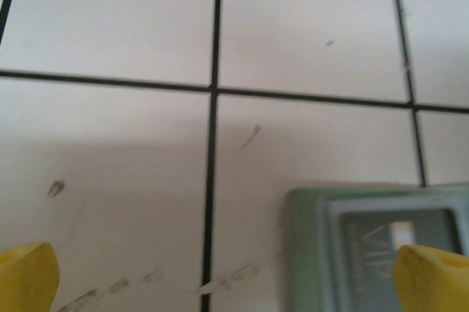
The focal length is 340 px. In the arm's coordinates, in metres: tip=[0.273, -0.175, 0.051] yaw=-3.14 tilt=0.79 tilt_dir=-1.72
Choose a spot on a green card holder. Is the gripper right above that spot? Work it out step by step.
Green card holder: at (305, 274)
Going straight down, the gripper lands at: (207, 257)
Gap right in the picture: about 0.040 m
Gap up in the picture: about -0.007 m
Picture right, in the arm's axes = (cos(yaw), sin(yaw)) = (cos(-3.14), sin(-3.14)) = (-1.000, -0.002)
Picture up, in the arm's axes = (-sin(yaw), cos(yaw)) = (0.002, -1.000)
Move = gap right * picture right + gap up * picture up = 0.040 * (-1.000, -0.002) + (-0.007) * (0.002, -1.000) = (-0.040, 0.007) m
Target = tip + move = (0.273, -0.175) + (-0.040, 0.007) = (0.233, -0.168) m
Length of the move = sqrt((-0.040)^2 + 0.007^2) = 0.041 m
Lined up (within 0.02 m)? 0.041 >= 0.02, so no
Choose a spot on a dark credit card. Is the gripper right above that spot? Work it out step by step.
Dark credit card: at (361, 274)
Going straight down, the gripper lands at: (207, 257)
Gap right in the picture: about 0.060 m
Gap up in the picture: about -0.007 m
Picture right, in the arm's axes = (cos(yaw), sin(yaw)) = (cos(-3.14), sin(-3.14)) = (-1.000, -0.002)
Picture up, in the arm's axes = (-sin(yaw), cos(yaw)) = (0.002, -1.000)
Move = gap right * picture right + gap up * picture up = 0.060 * (-1.000, -0.002) + (-0.007) * (0.002, -1.000) = (-0.060, 0.007) m
Target = tip + move = (0.273, -0.175) + (-0.060, 0.007) = (0.213, -0.168) m
Length of the move = sqrt((-0.060)^2 + 0.007^2) = 0.060 m
Lined up (within 0.02 m)? 0.060 >= 0.02, so no
